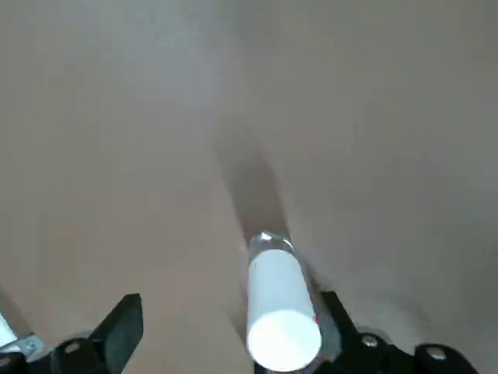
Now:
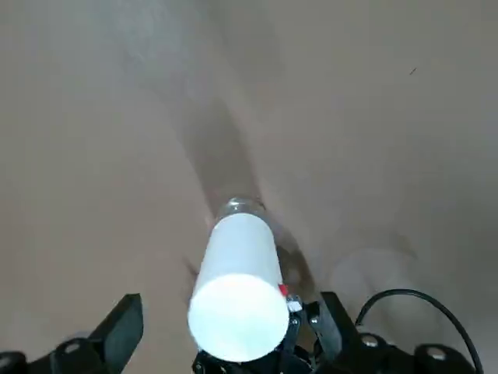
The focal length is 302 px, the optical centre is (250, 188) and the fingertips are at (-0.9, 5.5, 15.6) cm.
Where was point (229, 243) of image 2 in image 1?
[274, 281]
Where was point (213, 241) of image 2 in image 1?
[256, 276]
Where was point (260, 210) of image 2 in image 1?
[290, 246]
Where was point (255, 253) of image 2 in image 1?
[294, 291]
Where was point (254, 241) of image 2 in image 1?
[292, 279]
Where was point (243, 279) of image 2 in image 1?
[289, 314]
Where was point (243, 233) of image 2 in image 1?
[280, 270]
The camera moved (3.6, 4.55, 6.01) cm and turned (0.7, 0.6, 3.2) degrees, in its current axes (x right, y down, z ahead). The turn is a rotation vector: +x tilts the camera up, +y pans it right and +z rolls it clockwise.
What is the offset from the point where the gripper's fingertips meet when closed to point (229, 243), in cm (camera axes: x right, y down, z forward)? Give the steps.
In image 1: (274, 281)
Lens distortion: small
Corrected for the turn = (274, 281) rotated by (-0.7, -0.6, -3.2) degrees = (276, 284)
Shift in x = 276 - 229 = 47 px
Pixels from centre = 276 - 250 = 26 px
Depth = (focal length * move right - pixels from centre * move ahead) / shift = (302 * 3.6 - 26 * 6.01) / 47 = (1087.2 - 156.26) / 47 = 930.94 / 47 = 19.8 cm
Right of the camera = (x - centre x) * depth / focal length = (229 - 250) * 19.8 / 302 = -1.4 cm
Down from the camera = (y - centre y) * depth / focal length = (243 - 188) * 19.8 / 302 = 3.6 cm
Offset = (right, down, depth) - fingertips = (-1.4, 3.6, 19.8) - (-0.9, 5.5, 15.6) = (-0.5, -1.9, 4.2) cm
Between the fingers? no
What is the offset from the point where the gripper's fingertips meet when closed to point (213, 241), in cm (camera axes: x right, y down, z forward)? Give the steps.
In image 1: (256, 276)
Lens distortion: small
Corrected for the turn = (256, 276) rotated by (-0.7, -0.6, -3.2) degrees = (258, 280)
Shift in x = 258 - 213 = 45 px
Pixels from centre = 258 - 250 = 8 px
Depth = (focal length * move right - pixels from centre * move ahead) / shift = (302 * 3.6 - 8 * 6.01) / 45 = (1087.2 - 48.08) / 45 = 1039.12 / 45 = 23.1 cm
Right of the camera = (x - centre x) * depth / focal length = (213 - 250) * 23.1 / 302 = -2.8 cm
Down from the camera = (y - centre y) * depth / focal length = (241 - 188) * 23.1 / 302 = 4.1 cm
Offset = (right, down, depth) - fingertips = (-2.8, 4.1, 23.1) - (-0.9, 5.5, 15.6) = (-1.9, -1.4, 7.5) cm
Between the fingers? no
